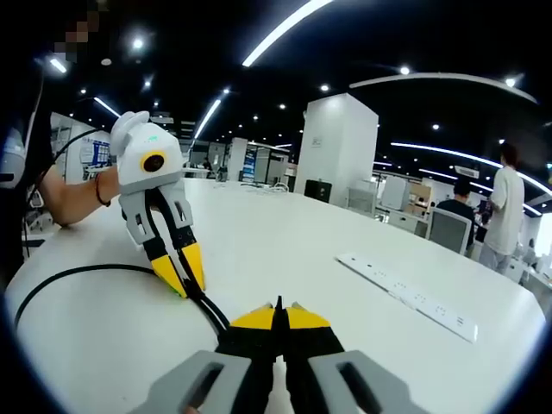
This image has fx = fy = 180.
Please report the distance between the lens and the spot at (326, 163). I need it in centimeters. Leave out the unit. 272.1
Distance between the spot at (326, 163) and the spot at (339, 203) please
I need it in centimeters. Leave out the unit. 67.3
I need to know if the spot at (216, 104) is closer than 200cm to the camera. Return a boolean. False
